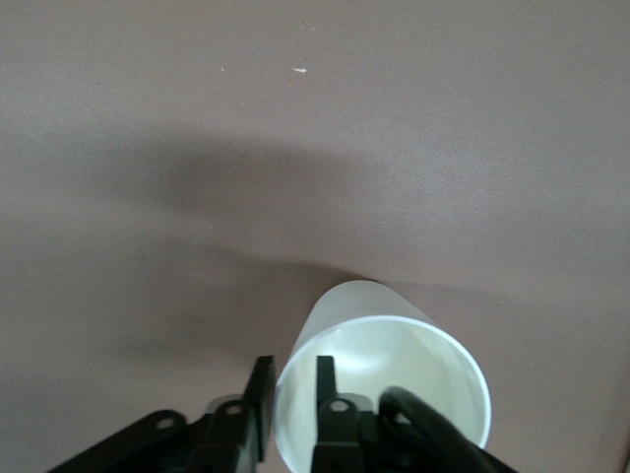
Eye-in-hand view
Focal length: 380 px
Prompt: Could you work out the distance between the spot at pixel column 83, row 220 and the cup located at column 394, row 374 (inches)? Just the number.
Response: 7.4

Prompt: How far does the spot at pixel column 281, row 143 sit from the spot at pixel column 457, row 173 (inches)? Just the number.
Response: 3.7

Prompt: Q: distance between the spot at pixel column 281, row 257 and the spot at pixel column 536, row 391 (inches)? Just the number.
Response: 6.5

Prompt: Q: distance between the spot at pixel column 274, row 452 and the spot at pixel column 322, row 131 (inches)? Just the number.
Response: 7.4

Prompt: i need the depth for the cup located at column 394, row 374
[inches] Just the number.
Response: 7.8

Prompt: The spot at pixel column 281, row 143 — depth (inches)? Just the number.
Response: 7.8

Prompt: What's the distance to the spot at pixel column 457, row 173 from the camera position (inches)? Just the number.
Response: 7.8

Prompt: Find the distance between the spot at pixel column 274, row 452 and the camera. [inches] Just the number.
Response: 9.0

